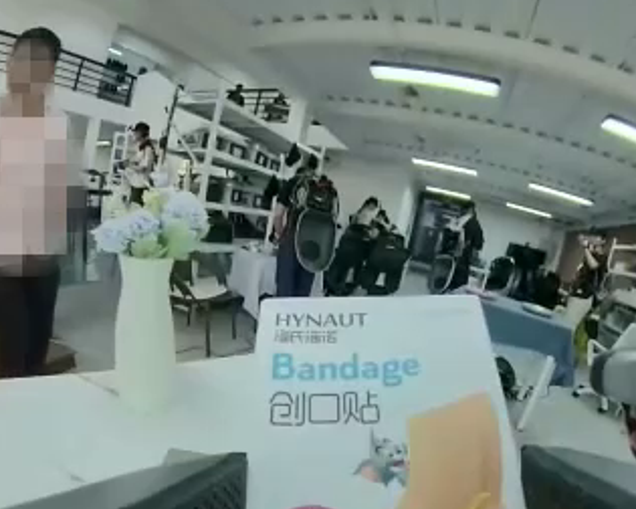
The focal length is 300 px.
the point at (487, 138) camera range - 348.7 centimetres.
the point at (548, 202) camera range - 379.9 centimetres.
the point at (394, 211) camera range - 432.4 centimetres.
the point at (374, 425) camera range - 8.1 centimetres.
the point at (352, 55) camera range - 274.1 centimetres.
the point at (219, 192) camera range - 280.5 centimetres.
